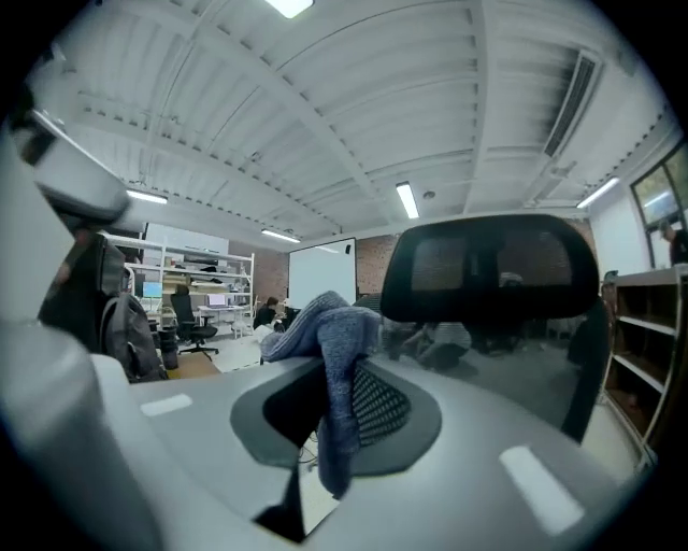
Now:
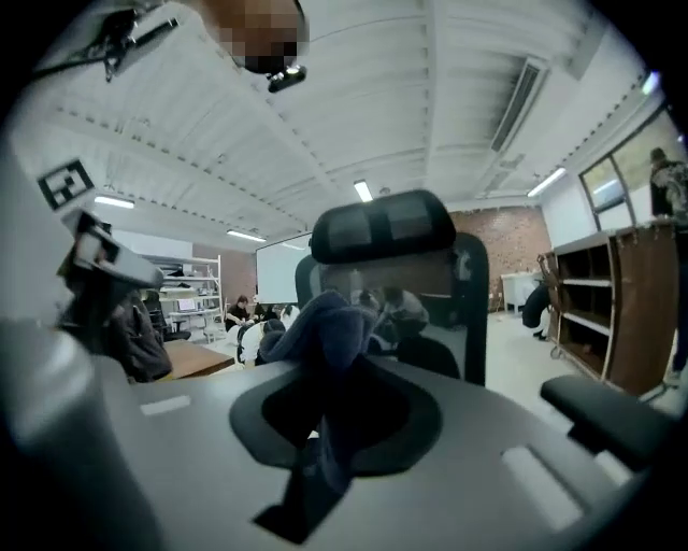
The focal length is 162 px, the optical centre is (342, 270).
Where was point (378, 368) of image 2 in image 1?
on the gripper
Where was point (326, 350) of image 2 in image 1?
on the gripper
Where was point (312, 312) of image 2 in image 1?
on the gripper
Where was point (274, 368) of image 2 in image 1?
on the gripper
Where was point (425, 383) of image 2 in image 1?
on the gripper
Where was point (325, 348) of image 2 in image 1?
on the gripper
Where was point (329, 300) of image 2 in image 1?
on the gripper
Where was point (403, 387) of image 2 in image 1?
on the gripper
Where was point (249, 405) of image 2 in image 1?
on the gripper
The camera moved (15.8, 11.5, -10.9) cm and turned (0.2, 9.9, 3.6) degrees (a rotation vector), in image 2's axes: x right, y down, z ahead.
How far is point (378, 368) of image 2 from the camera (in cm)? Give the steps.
In image 1: it moves with the camera, so can't triangulate
Depth by eye ~ 7.3 cm
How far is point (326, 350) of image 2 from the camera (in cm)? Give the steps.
In image 1: it moves with the camera, so can't triangulate
Depth by eye ~ 8.8 cm
